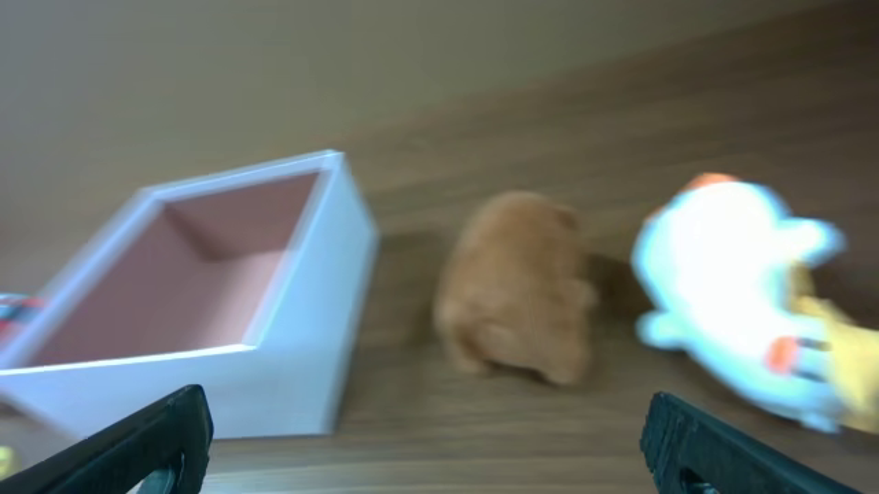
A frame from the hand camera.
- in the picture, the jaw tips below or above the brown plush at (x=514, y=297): below
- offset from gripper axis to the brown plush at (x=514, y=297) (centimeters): right: 3.9, down: 4.7
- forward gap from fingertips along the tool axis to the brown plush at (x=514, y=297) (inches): 4.9
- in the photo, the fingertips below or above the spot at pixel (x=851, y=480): above
